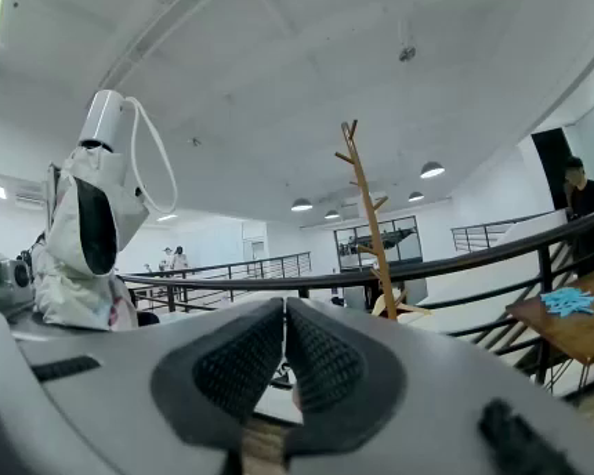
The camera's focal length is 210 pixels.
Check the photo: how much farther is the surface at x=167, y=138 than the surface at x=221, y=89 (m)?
~0.85 metres.
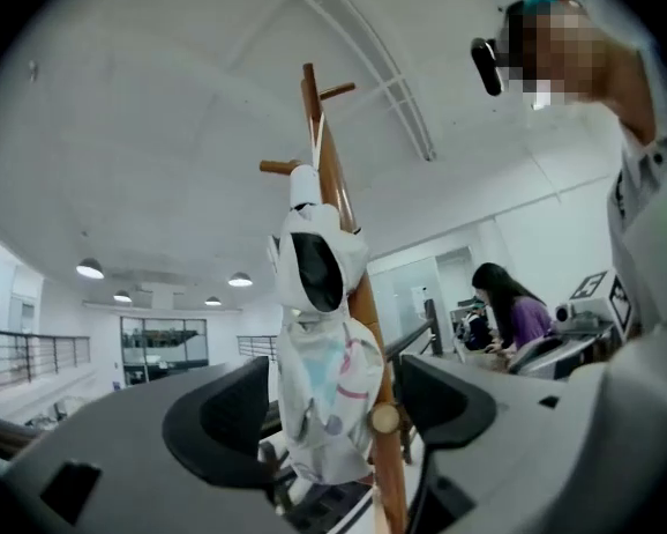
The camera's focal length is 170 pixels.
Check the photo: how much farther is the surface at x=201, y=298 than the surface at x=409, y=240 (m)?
~2.64 metres.
